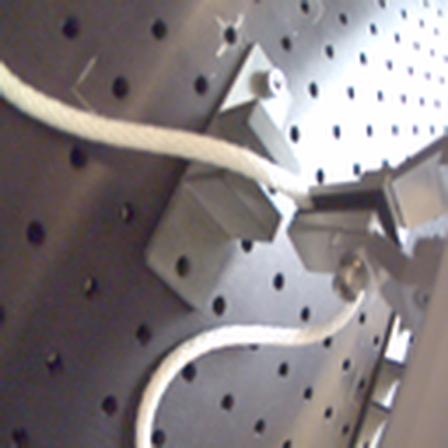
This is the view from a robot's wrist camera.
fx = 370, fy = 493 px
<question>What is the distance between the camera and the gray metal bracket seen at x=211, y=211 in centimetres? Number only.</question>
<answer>14.3</answer>
